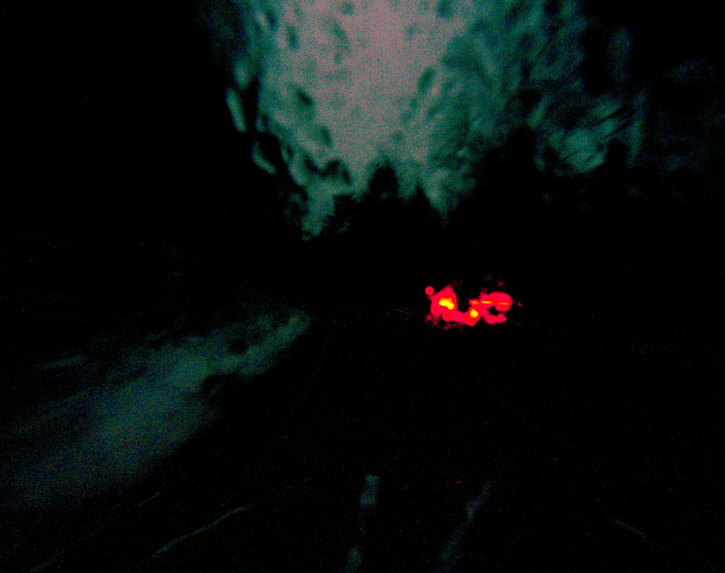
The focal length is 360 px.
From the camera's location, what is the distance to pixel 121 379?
5.24m

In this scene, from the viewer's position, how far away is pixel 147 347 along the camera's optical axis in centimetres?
651

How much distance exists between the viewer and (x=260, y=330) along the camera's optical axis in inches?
512

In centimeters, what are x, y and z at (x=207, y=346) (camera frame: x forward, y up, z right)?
(803, -136, -347)

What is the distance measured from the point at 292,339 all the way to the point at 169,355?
6.16 meters

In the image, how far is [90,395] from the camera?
4.57 meters

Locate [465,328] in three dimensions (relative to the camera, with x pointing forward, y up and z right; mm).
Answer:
(7945, -957, 2335)

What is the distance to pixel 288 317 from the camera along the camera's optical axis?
2150 centimetres

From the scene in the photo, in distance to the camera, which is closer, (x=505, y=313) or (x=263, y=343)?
(x=505, y=313)

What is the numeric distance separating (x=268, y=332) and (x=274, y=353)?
3867 mm

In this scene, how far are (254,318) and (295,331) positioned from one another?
2376mm

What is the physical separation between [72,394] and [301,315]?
23835 millimetres

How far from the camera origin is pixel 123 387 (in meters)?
5.11

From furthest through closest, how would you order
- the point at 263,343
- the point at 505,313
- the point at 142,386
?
the point at 263,343 > the point at 505,313 > the point at 142,386

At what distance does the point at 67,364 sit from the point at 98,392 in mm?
572

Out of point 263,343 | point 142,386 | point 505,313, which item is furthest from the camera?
point 263,343

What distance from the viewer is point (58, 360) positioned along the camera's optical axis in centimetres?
463

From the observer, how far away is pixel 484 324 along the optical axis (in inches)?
312

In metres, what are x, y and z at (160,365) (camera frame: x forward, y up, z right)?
(6.17, -1.36, -3.46)

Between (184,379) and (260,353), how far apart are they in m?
3.70

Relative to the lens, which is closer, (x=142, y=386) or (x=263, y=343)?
(x=142, y=386)

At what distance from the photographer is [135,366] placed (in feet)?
18.7
